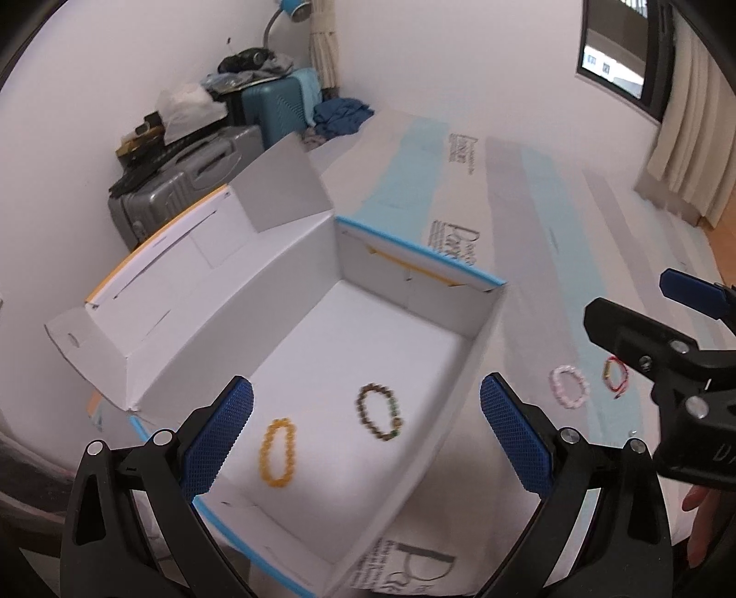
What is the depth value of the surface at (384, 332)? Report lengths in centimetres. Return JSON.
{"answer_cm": 38.0}
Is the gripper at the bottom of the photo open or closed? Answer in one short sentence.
The gripper is open.
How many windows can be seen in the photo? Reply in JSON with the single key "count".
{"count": 1}
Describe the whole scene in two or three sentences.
An open white box sits on a striped bed sheet, with a yellow bracelet and a dark multicoloured bracelet inside it. A pale pink bracelet and a red one lie on the sheet to the right of the box, and black gripper parts with blue pads are in the foreground. Suitcases and piled clothes stand by the white wall in the back left, and there is a window with a beige curtain at the upper right.
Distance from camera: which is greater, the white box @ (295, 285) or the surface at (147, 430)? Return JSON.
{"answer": "white box @ (295, 285)"}
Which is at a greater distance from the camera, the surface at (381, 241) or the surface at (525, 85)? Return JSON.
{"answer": "surface at (525, 85)"}
